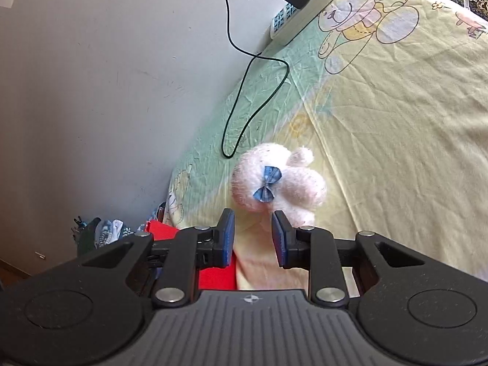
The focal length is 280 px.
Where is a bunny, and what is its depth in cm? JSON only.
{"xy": [271, 178], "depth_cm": 27.9}
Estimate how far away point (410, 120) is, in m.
0.215
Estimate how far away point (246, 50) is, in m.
0.609
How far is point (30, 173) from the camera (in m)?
0.844
